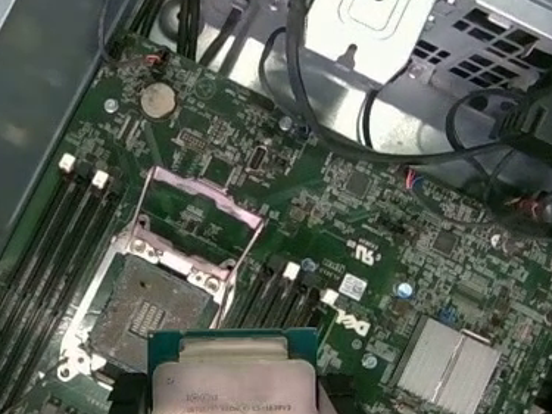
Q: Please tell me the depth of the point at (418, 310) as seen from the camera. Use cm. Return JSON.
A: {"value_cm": 34.3}
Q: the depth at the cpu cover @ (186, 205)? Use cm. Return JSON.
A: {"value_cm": 32.9}
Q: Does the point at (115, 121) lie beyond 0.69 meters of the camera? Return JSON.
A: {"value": false}
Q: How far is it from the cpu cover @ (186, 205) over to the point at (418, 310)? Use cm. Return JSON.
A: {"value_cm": 14.3}
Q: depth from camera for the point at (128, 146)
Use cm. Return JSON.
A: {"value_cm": 32.6}
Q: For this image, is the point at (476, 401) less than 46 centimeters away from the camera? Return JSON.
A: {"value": true}
